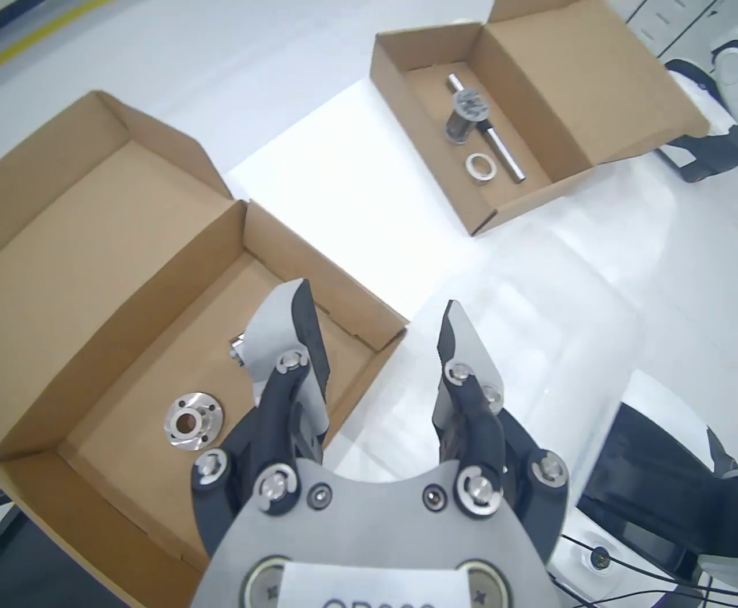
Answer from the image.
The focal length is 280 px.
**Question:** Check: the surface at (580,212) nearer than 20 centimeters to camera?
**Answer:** No.

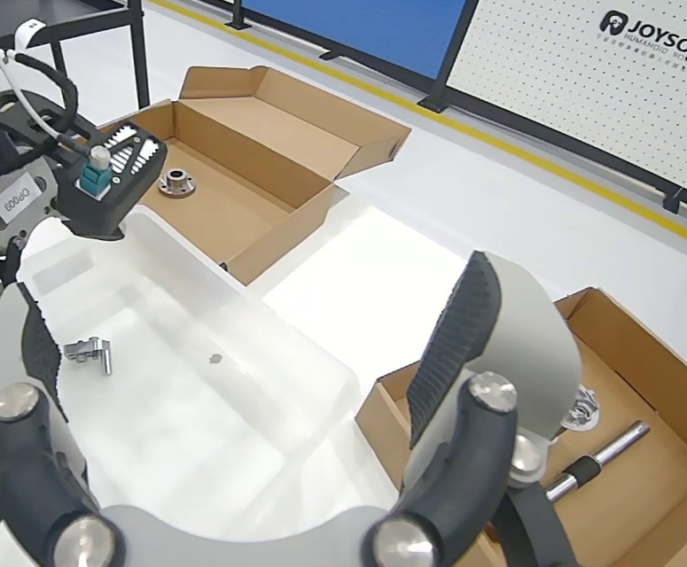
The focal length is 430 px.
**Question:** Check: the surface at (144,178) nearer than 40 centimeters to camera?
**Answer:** Yes.

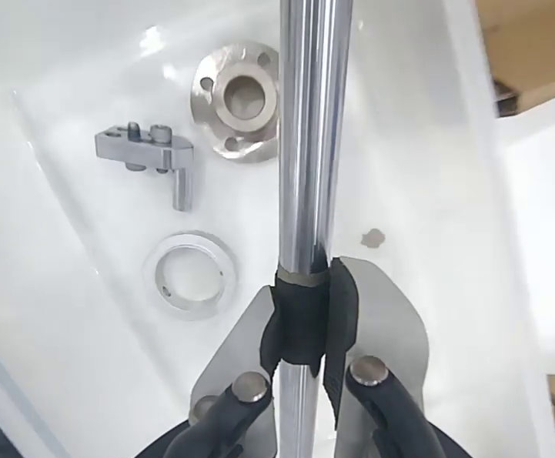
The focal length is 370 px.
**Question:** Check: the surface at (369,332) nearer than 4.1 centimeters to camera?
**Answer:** No.

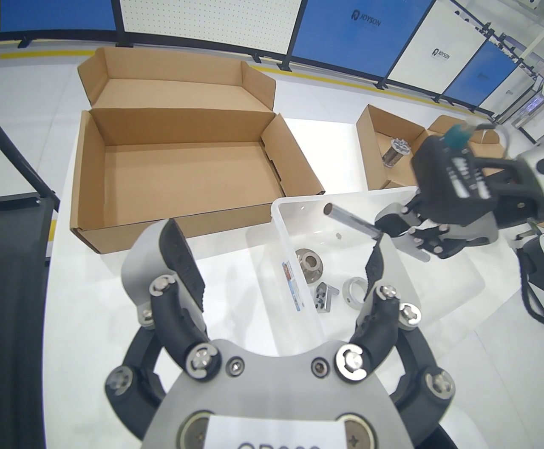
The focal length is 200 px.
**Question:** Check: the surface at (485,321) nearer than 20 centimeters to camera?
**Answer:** No.

